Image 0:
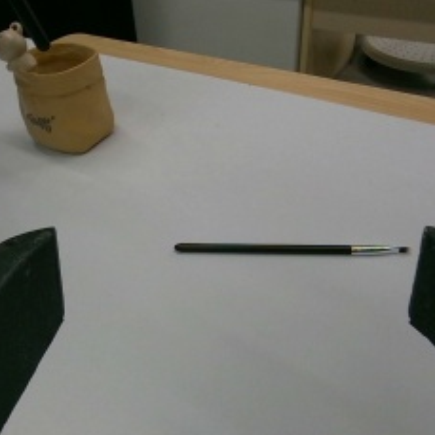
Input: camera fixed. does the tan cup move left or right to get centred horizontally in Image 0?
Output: Right
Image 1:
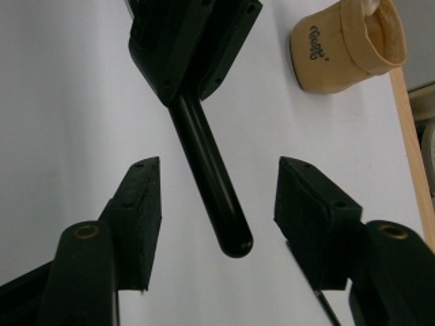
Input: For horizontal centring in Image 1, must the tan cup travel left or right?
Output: Left
